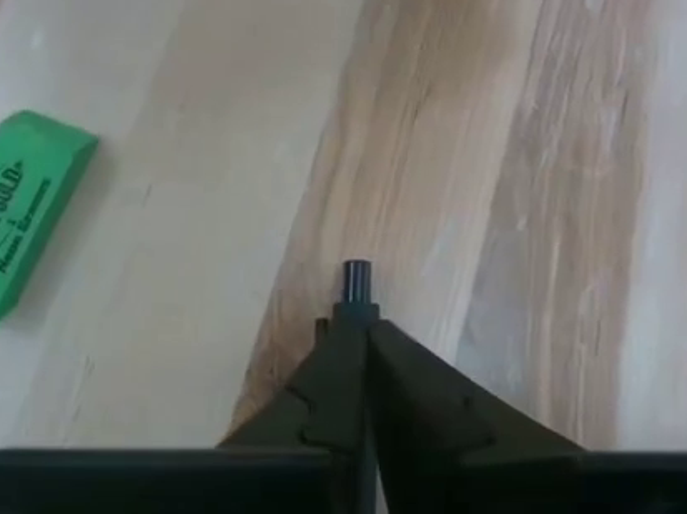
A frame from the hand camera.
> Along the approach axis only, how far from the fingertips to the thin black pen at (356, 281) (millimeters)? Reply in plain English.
Moving straight along its axis, the tool tip reaches the level of the thin black pen at (356, 281) after 15 millimeters.
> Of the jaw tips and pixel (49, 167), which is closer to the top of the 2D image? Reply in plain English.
Pixel (49, 167) is closer to the top edge than the jaw tips.
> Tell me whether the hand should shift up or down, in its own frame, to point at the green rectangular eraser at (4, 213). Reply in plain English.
To aim directly at the green rectangular eraser at (4, 213), the end effector must shift, in its own frame, up.
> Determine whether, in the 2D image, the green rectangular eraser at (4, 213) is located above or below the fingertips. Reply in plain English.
In the 2D image, the green rectangular eraser at (4, 213) is above the fingertips.
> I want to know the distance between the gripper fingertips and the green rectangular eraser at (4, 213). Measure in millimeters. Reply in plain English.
The green rectangular eraser at (4, 213) sits 83 millimeters from the gripper's fingertips.
